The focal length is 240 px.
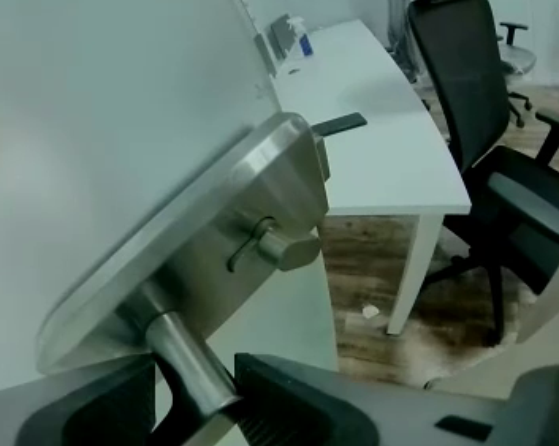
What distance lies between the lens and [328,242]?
1.287m

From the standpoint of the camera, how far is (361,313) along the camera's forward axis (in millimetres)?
998

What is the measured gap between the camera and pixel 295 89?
95.5 centimetres

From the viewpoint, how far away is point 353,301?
3.428ft

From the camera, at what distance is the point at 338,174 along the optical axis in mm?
521

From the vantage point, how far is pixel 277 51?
4.119ft

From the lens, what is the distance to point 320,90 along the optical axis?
86.9 centimetres

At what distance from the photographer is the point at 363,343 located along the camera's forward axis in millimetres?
911

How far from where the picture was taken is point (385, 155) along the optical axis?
0.518 meters

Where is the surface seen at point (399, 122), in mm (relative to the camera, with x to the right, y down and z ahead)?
(304, -242, 586)
